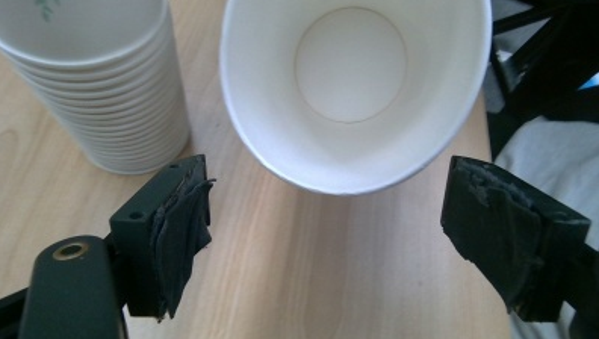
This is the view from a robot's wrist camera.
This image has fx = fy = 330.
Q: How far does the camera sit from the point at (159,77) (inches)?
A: 6.3 in
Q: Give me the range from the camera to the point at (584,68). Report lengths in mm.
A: 331 mm
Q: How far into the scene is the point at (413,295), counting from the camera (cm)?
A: 21.3 cm
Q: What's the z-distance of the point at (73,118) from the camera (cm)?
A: 15.8 cm
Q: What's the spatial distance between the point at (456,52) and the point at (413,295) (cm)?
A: 16.4 cm
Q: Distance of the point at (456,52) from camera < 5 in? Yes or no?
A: yes
